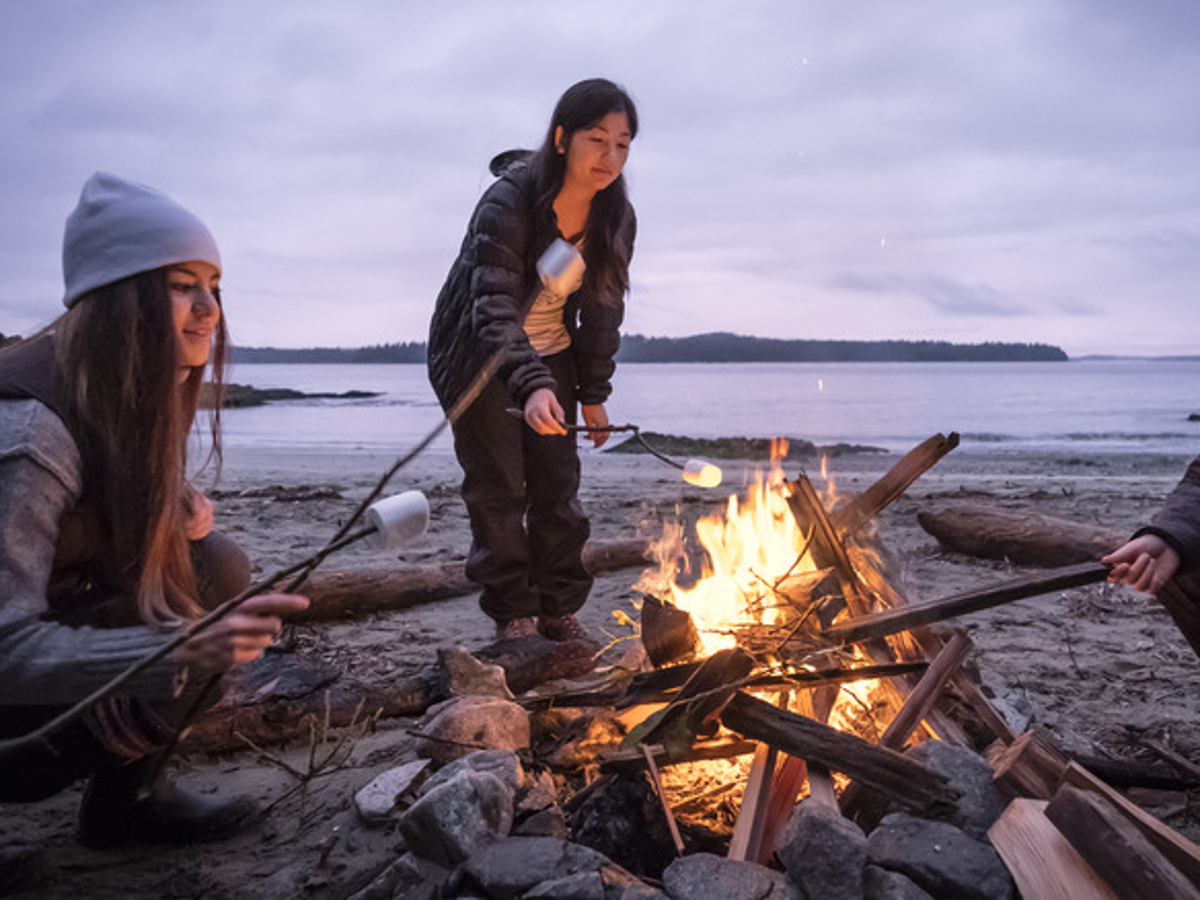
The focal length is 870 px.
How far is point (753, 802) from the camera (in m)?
2.36
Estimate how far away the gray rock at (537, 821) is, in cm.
240.4
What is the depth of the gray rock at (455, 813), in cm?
234.6
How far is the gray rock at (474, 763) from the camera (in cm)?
258.2
